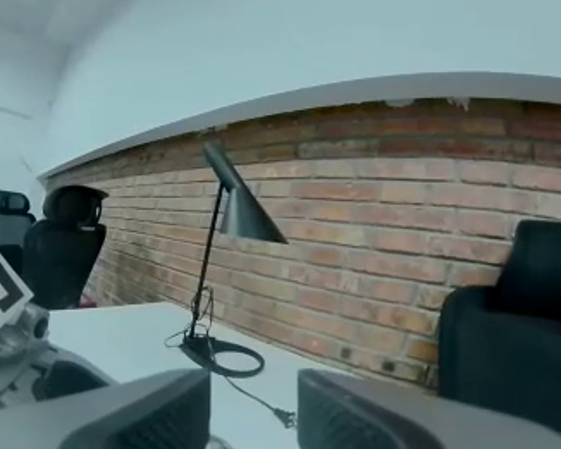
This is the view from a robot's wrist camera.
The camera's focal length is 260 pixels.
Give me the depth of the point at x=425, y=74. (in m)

0.482 m.

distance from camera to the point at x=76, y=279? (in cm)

93.6 cm.

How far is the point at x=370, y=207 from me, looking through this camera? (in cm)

63.5 cm.

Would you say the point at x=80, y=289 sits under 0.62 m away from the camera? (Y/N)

N.

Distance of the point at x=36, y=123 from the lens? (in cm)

235.9 cm.

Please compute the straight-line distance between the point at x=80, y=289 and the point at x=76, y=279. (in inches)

3.8 in.

